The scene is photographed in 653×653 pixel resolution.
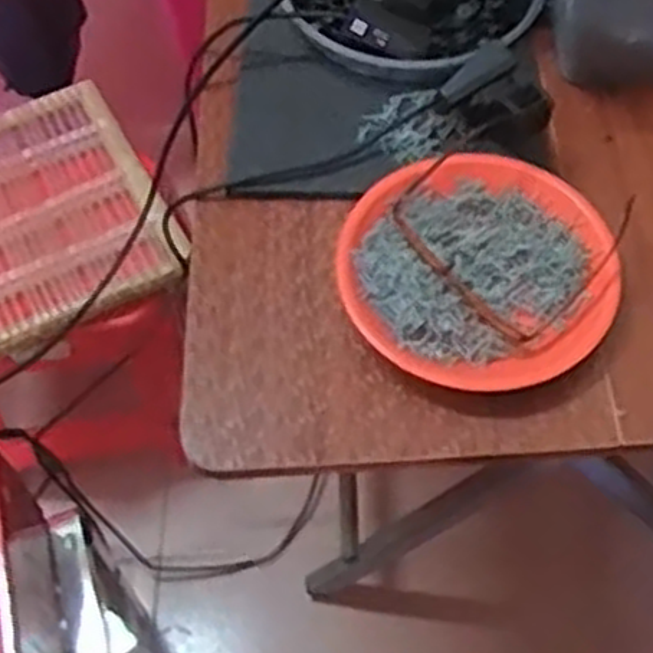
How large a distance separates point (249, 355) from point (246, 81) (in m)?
0.260

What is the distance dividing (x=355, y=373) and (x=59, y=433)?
1.914 ft

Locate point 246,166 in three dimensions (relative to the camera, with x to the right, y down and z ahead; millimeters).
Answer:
(-61, -124, 768)

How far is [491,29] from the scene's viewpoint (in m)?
0.805

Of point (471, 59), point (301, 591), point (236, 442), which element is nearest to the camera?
point (236, 442)

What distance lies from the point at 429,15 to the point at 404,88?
70 mm

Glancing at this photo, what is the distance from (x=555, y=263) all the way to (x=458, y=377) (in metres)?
0.116

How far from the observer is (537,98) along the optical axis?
72.2cm

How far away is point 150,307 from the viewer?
3.402 ft

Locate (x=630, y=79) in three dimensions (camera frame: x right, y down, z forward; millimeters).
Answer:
(258, -209, 811)

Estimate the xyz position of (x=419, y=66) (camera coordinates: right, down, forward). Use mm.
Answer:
(75, -210, 789)

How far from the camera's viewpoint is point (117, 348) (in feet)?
3.466

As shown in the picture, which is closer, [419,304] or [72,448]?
[419,304]

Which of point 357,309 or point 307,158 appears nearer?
point 357,309

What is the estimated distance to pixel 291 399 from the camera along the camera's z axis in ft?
2.208

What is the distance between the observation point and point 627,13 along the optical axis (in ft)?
2.476

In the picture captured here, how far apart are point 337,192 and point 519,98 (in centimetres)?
15.6

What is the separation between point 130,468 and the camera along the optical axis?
47.08 inches

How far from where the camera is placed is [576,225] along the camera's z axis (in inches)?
28.28

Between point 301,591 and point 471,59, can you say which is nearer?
point 471,59

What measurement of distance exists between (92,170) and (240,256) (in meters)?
0.483

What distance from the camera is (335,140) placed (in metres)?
0.776

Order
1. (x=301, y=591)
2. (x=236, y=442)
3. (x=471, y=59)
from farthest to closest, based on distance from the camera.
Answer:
(x=301, y=591), (x=471, y=59), (x=236, y=442)
